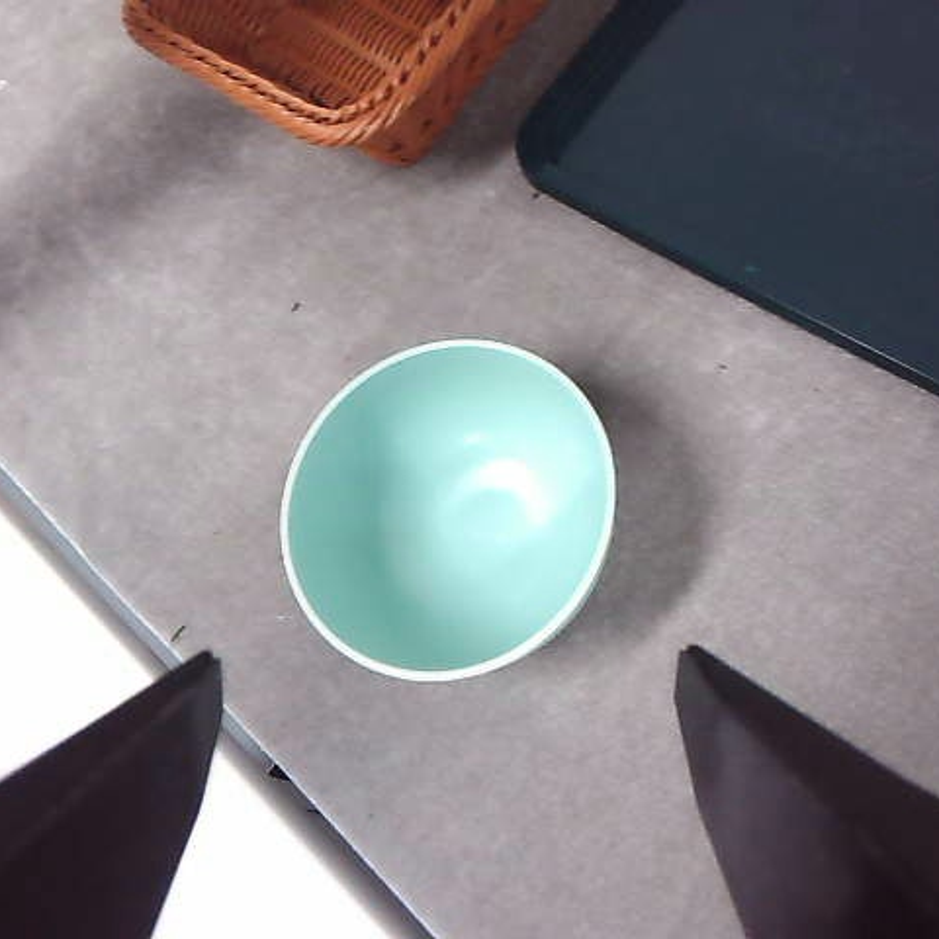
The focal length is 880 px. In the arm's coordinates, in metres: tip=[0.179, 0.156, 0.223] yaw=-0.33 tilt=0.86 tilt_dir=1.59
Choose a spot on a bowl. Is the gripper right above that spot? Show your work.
Bowl: at (448, 509)
Spot straight below the gripper: (669, 787)
Gap right in the picture ≈ -0.075 m
Gap up in the picture ≈ 0.103 m
Picture right, in the arm's axes = (cos(yaw), sin(yaw)) = (cos(-0.33), sin(-0.33)) = (0.946, -0.324)
Picture up, in the arm's axes = (-sin(yaw), cos(yaw)) = (0.324, 0.946)
Move = gap right × picture right + gap up × picture up = -0.075 × (0.946, -0.324) + 0.103 × (0.324, 0.946) = (-0.038, 0.122) m
New position = tip + move = (0.179, 0.156) + (-0.038, 0.122) = (0.141, 0.278) m
Distance to move = √((-0.038)² + 0.122²) = 0.128 m
Lined up (within 0.02 m)? 0.128 ≥ 0.02, so no
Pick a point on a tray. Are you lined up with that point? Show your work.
Tray: at (826, 178)
Spot straight below the gripper: (669, 787)
Gap right in the picture ≈ 0.082 m
Gap up in the picture ≈ 0.220 m
Picture right, in the arm's axes = (cos(yaw), sin(yaw)) = (cos(-0.33), sin(-0.33)) = (0.946, -0.324)
Picture up, in the arm's axes = (-sin(yaw), cos(yaw)) = (0.324, 0.946)
Move = gap right × picture right + gap up × picture up = 0.082 × (0.946, -0.324) + 0.220 × (0.324, 0.946) = (0.149, 0.182) m
New position = tip + move = (0.179, 0.156) + (0.149, 0.182) = (0.328, 0.338) m
Distance to move = √(0.149² + 0.182²) = 0.235 m
Lined up (within 0.02 m)? 0.235 ≥ 0.02, so no
